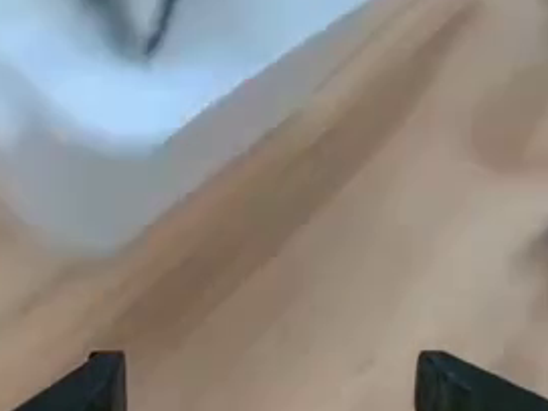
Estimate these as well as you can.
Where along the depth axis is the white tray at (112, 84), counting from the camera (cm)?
32.4cm.

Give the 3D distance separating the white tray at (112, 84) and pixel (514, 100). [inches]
10.8in.

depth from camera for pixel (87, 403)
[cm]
8.1cm.

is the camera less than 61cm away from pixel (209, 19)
Yep.

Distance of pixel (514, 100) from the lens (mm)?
458mm.

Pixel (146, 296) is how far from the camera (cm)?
26.4cm.

